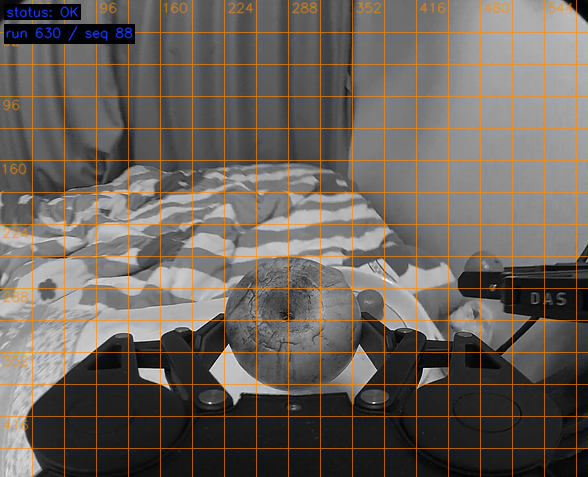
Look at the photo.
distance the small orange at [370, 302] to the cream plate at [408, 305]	2.2 in
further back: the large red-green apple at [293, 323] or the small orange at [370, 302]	the small orange
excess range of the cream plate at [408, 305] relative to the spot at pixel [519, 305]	9.0 in
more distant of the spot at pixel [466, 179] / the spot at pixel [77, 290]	the spot at pixel [466, 179]
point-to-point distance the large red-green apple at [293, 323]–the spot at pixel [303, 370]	0.8 in
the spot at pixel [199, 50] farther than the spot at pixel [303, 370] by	32.2 in
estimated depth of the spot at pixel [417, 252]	23.5 in
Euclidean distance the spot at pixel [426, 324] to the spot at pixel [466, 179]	23.7 in
